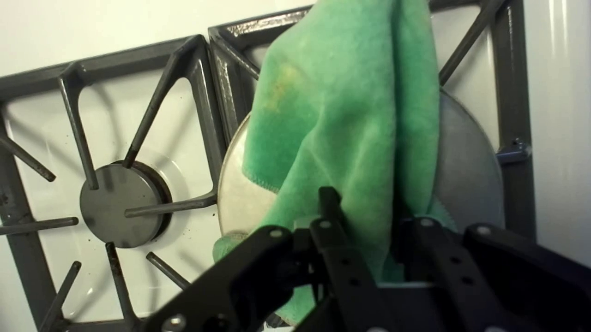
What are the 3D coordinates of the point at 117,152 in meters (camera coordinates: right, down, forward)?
(-0.174, -0.016, 0.327)

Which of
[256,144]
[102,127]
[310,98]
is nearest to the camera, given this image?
[310,98]

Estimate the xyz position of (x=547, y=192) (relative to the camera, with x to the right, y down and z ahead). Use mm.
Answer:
(190, 19, 258)

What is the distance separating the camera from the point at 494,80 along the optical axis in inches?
10.24

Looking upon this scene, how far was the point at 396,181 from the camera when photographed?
148 mm

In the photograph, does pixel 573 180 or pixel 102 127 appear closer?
pixel 573 180

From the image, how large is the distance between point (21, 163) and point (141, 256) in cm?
14.9

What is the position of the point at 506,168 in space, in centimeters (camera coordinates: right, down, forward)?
(16.2, 0.0, 26.4)

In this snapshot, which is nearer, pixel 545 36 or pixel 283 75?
pixel 283 75

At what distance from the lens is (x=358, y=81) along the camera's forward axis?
13.5cm

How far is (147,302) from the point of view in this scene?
1.129ft

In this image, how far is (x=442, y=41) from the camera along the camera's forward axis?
10.43 inches

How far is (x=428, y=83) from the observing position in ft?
0.47

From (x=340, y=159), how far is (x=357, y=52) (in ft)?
0.15

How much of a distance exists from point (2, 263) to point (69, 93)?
204mm

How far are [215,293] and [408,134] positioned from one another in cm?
9.9

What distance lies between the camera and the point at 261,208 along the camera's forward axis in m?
0.20

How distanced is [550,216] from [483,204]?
13.1 centimetres

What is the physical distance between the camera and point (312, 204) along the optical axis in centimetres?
16.3

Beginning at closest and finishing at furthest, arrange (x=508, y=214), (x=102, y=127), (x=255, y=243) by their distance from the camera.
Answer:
(x=255, y=243), (x=508, y=214), (x=102, y=127)

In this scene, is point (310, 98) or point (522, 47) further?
point (522, 47)

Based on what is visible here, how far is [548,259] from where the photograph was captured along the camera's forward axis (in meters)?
0.10

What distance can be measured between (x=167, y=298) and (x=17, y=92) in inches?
9.32
